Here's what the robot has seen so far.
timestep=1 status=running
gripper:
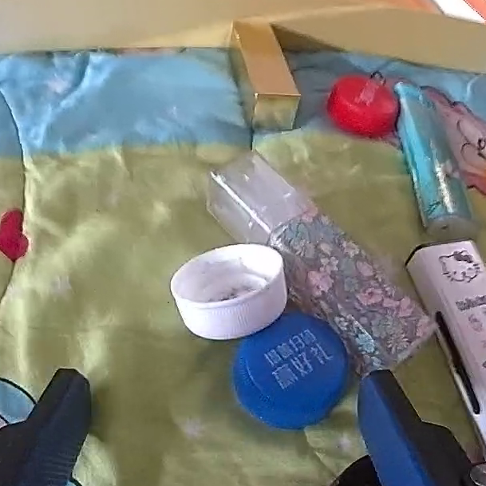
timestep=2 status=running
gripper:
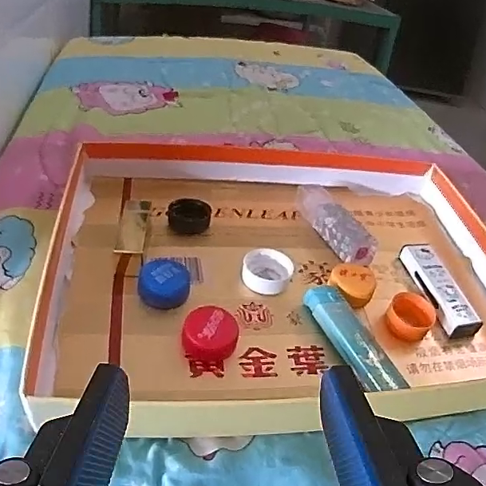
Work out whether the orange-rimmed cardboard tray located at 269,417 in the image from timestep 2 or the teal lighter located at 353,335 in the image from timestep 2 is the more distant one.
My answer is the teal lighter.

